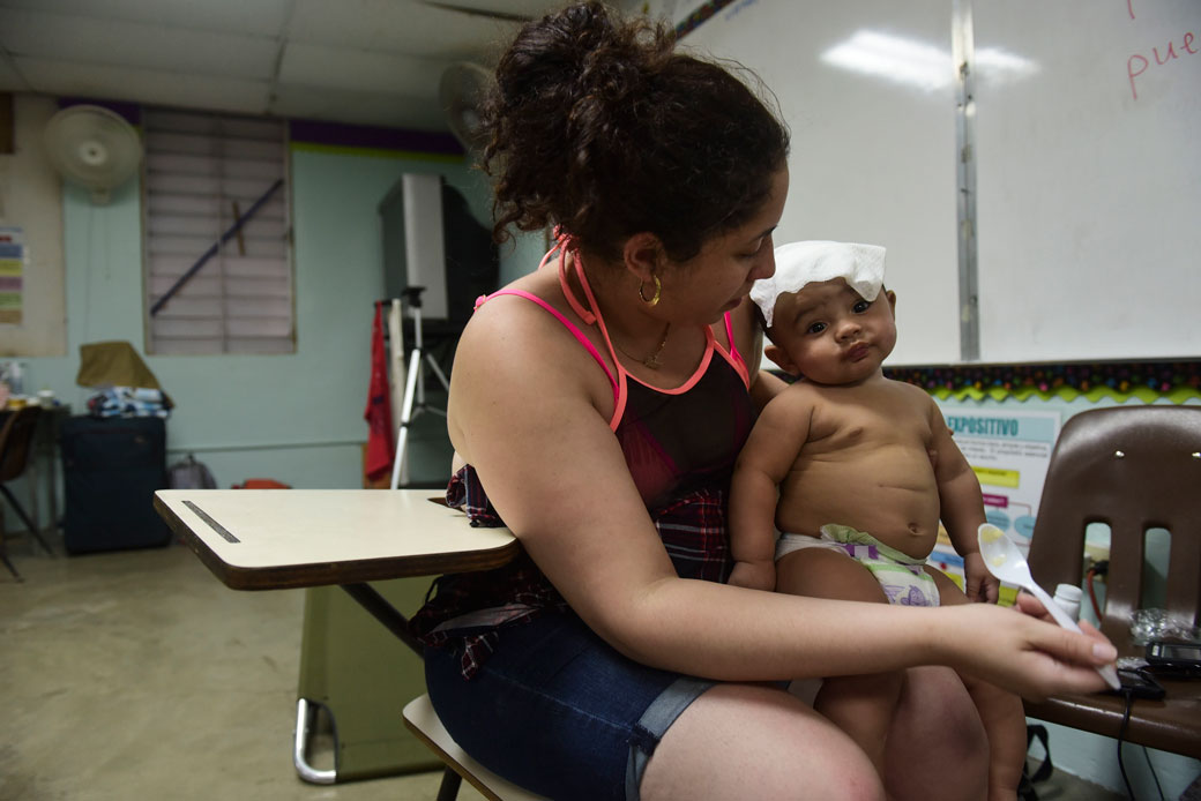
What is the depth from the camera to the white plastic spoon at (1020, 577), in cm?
70.3
